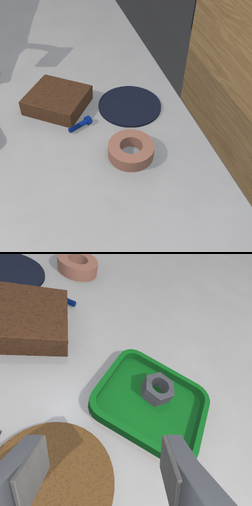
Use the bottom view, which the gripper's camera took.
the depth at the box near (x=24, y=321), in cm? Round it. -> I'd estimate 19cm.
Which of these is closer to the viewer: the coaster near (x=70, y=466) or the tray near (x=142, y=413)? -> The coaster sits closer.
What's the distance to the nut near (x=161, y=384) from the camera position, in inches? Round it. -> Roughly 9in.
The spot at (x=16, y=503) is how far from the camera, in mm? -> Close to 75mm.
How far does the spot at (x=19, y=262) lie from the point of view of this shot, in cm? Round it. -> About 28cm from the camera.
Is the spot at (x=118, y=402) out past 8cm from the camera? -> Yes.
